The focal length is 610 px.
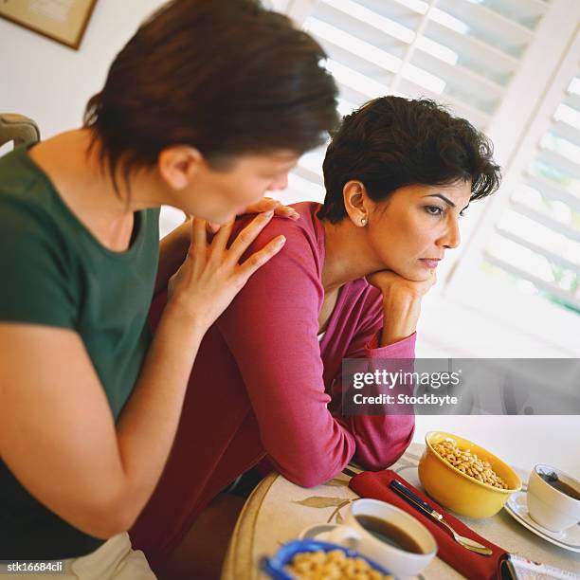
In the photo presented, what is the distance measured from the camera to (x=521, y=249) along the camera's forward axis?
215cm

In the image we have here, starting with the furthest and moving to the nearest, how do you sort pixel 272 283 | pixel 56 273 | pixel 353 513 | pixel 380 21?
pixel 380 21 → pixel 272 283 → pixel 353 513 → pixel 56 273

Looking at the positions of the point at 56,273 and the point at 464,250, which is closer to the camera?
the point at 56,273

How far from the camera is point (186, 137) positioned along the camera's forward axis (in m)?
0.63

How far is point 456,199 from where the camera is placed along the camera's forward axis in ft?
4.02

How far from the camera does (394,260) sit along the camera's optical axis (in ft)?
4.15

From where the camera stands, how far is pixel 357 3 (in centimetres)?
201

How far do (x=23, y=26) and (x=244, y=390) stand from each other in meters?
1.57

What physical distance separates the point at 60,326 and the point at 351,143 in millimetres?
832

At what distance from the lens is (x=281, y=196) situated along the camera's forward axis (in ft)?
6.89

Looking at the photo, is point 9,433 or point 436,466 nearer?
point 9,433

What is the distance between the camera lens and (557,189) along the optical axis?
2.08m

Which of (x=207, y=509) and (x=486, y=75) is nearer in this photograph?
(x=207, y=509)

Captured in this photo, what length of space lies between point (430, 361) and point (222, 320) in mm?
1314

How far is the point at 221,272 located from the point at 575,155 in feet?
5.30

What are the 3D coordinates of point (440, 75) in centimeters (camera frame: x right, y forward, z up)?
(51, 206, 73)

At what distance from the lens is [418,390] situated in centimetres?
224

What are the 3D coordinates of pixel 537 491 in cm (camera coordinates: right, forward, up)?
(43, 106, -35)

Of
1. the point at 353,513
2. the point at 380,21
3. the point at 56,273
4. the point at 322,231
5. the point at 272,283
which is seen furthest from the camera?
the point at 380,21

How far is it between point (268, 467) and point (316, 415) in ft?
1.07

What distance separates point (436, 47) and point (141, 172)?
168 cm

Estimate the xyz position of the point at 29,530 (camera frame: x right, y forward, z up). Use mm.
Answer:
(-329, 768, -304)

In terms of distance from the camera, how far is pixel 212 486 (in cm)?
113
